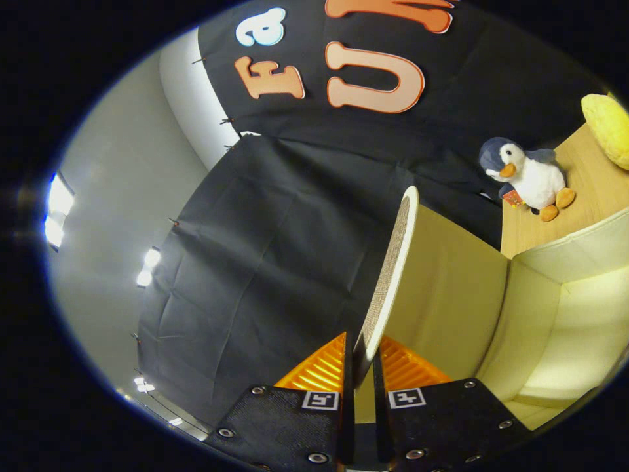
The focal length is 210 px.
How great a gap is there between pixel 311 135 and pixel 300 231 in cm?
53.9

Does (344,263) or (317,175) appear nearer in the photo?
(344,263)

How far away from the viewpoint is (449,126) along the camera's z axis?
500 mm

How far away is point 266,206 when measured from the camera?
942 millimetres

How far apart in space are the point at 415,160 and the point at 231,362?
120.0 centimetres

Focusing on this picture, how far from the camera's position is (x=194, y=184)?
215.6cm

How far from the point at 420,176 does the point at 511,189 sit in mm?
483

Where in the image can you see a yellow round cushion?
(616,130)

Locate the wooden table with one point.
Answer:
(596, 190)

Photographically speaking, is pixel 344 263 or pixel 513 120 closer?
pixel 513 120

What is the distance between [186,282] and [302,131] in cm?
97.7

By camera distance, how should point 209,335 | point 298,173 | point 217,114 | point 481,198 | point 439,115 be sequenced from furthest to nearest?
1. point 217,114
2. point 298,173
3. point 209,335
4. point 481,198
5. point 439,115

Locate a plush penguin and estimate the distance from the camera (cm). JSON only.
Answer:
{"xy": [527, 177], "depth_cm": 24.3}

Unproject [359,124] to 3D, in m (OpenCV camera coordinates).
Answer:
(0.149, -0.497, 0.719)

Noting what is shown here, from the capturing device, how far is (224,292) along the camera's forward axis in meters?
0.82

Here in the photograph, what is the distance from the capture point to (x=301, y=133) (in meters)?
0.95

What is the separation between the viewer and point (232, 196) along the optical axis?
1.00m

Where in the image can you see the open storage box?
(563, 308)

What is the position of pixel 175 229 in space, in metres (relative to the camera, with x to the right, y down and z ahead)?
(-0.768, -0.047, 1.000)

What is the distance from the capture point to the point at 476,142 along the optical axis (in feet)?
1.60

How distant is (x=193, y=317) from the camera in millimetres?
797
